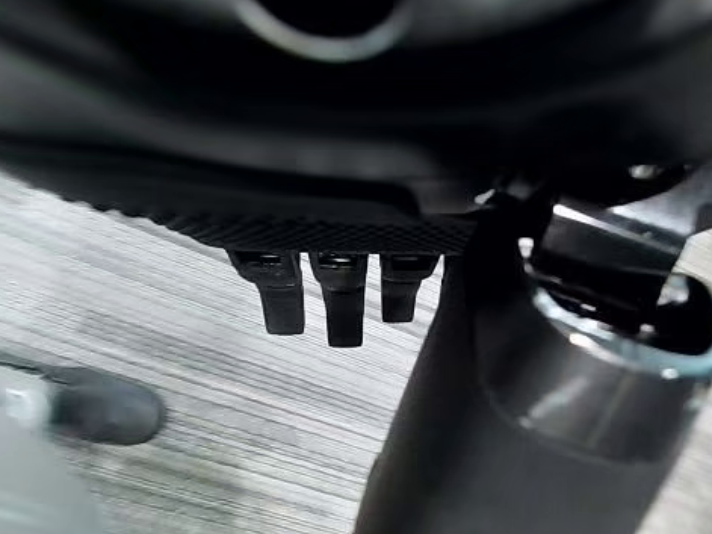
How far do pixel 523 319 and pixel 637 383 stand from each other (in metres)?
0.019

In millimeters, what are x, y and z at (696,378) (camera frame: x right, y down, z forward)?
(50, 16, 61)

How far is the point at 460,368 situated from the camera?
0.237ft

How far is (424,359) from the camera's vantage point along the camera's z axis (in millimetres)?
85

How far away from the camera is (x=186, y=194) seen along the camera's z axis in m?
0.072

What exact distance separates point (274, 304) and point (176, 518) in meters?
0.494

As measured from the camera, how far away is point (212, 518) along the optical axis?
1.747 feet

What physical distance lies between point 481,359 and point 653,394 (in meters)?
0.026

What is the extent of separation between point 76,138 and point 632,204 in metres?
0.075

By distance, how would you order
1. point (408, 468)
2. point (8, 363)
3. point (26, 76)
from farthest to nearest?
point (8, 363)
point (408, 468)
point (26, 76)

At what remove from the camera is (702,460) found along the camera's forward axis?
24.73 inches

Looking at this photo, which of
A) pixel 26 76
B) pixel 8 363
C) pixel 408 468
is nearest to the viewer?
pixel 26 76

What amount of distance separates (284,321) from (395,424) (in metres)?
0.080

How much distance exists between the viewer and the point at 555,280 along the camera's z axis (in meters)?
0.071

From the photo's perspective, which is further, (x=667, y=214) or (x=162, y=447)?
(x=162, y=447)

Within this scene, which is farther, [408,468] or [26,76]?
[408,468]

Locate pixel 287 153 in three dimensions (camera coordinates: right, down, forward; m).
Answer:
(-0.009, -0.015, 0.064)

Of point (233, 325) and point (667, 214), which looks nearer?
point (667, 214)

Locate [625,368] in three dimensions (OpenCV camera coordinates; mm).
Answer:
(39, 15, 61)

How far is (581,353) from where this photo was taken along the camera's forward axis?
0.062 metres

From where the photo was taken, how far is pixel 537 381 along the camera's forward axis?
6.5 centimetres

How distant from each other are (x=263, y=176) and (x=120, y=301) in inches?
20.76

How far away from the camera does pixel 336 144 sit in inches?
2.42
